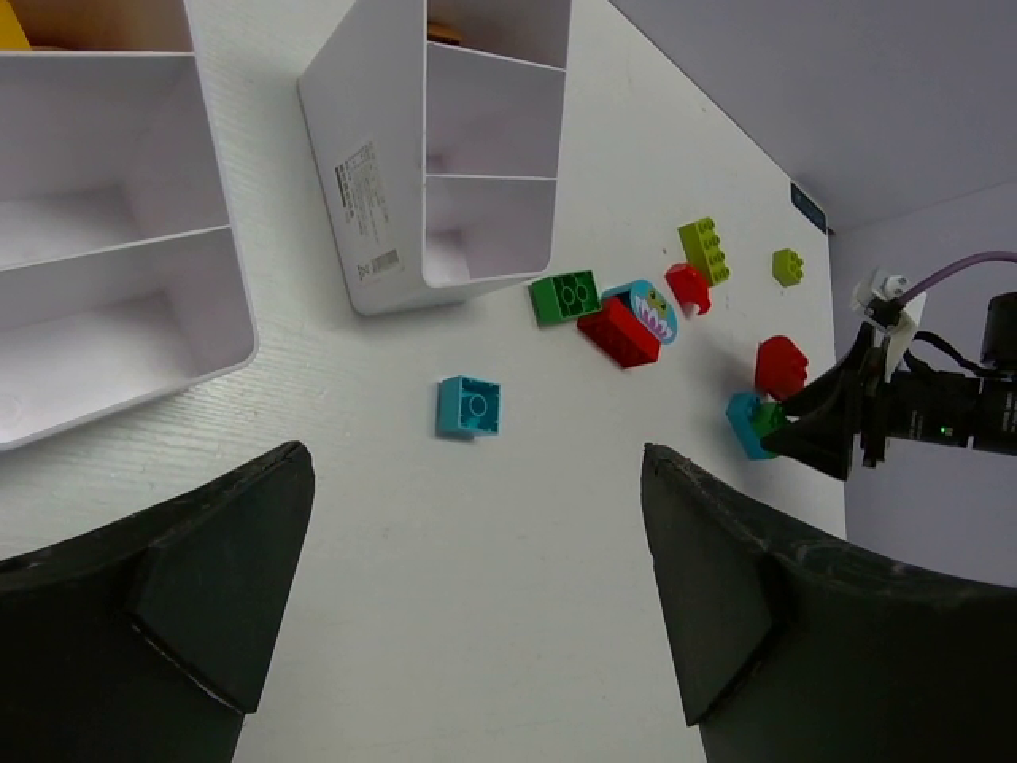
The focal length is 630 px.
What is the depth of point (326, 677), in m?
0.314
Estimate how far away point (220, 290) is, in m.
0.244
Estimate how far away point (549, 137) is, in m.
0.341
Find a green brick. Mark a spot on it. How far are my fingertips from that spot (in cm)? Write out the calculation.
Where the fingertips would meet: at (474, 457), depth ≈ 14.9 cm
Green brick: at (563, 298), depth ≈ 44.9 cm
Forward = object depth - fingertip depth = 44.9 - 14.9 = 30.0 cm
Right of the fingertips ≈ 5.3 cm
Down from the fingertips ≈ -8.1 cm
Total distance = √(forward² + right² + down²) = √(30.0² + 5.3² + (-8.1)²) = 31.5 cm
